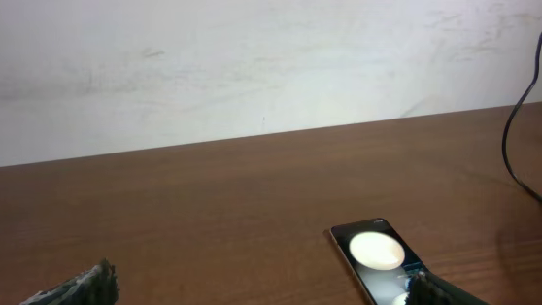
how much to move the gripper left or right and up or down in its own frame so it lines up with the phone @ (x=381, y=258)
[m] It's 0.116 meters to the right and 0.147 meters down in the gripper's frame.
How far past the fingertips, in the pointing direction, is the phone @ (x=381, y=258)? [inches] Approx. 7.2 inches.
